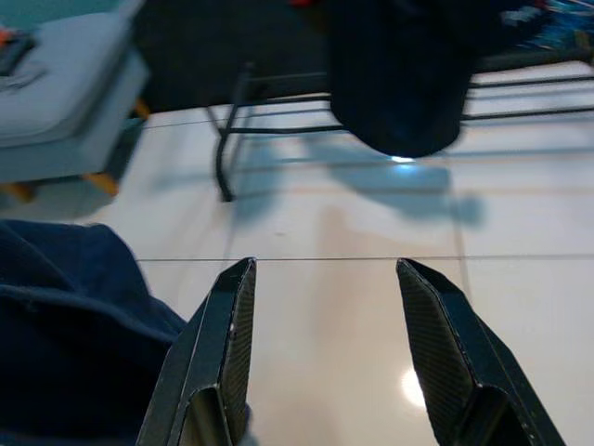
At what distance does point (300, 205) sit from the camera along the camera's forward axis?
957mm

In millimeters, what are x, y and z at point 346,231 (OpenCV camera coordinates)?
(118, 34, 890)

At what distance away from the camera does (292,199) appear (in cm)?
97.6

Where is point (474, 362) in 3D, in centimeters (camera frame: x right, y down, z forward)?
(3.3, 2.7, 7.0)

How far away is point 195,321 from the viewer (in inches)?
3.14

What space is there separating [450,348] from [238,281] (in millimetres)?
50

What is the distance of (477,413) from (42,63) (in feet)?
3.882

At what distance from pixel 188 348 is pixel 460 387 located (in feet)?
0.173

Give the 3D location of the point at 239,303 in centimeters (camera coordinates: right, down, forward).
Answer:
(-1.3, 2.0, 8.7)

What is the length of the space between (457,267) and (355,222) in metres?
0.243

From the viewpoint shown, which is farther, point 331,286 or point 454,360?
point 331,286

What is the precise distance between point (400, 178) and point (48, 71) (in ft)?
2.981

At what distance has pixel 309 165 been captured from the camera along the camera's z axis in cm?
103.1

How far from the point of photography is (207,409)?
0.067 m

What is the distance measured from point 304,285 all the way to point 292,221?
0.175 m

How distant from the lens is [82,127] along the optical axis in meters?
0.929

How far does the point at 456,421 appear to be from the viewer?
0.073 m

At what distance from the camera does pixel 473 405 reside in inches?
2.67

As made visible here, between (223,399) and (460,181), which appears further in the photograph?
(460,181)

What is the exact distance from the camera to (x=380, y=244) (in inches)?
33.65
